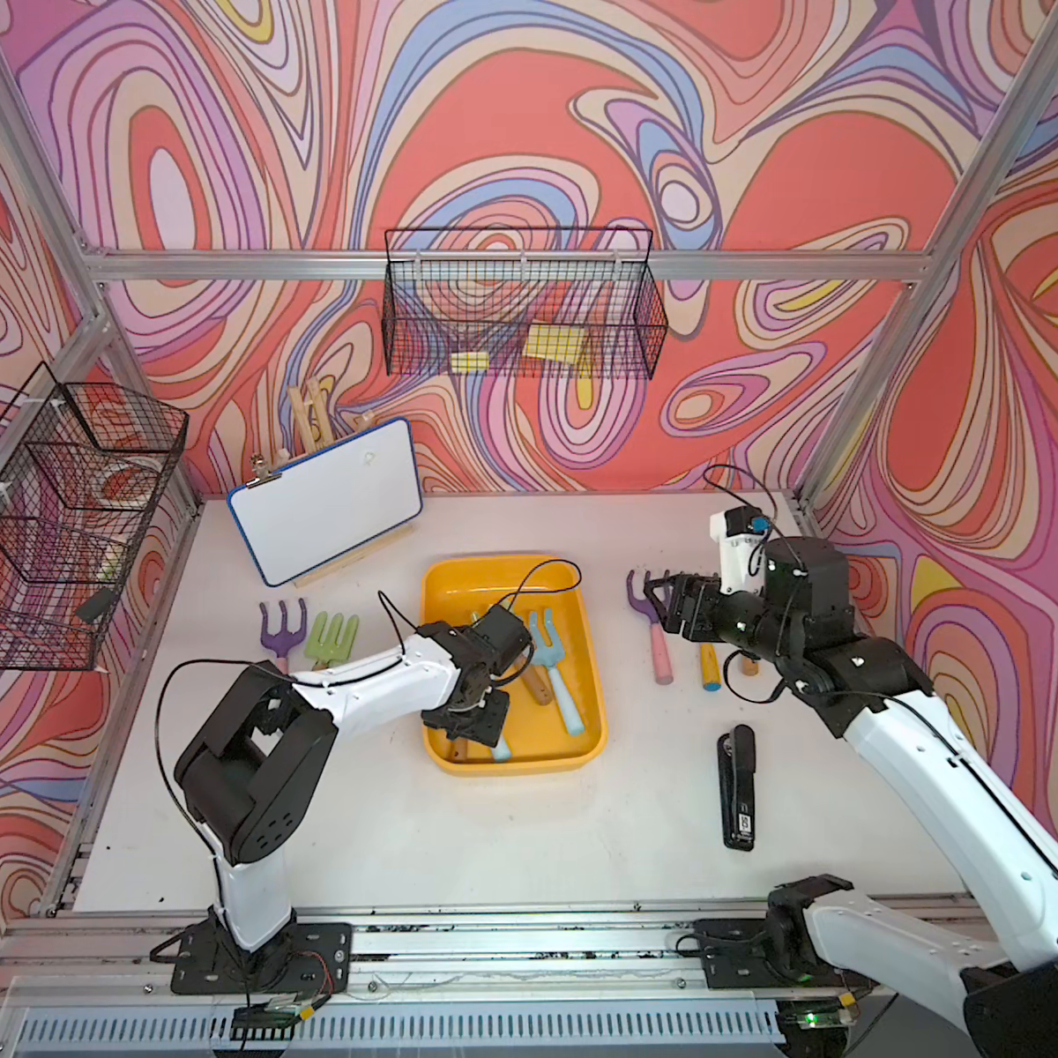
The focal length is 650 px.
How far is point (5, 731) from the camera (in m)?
0.787
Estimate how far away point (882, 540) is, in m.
1.046
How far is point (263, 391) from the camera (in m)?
1.093
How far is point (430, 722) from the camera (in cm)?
81.5
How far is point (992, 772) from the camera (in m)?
0.464
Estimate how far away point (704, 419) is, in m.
1.147
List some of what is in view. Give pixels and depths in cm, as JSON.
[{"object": "black stapler", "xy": [737, 747], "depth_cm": 86.6}, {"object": "blue framed whiteboard", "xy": [284, 517], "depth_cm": 92.8}, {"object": "wooden easel stand", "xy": [311, 406], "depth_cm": 92.3}]
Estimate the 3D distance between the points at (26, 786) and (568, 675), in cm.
73.7
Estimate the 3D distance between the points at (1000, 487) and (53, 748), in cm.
127.3
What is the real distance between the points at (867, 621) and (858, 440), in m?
0.311
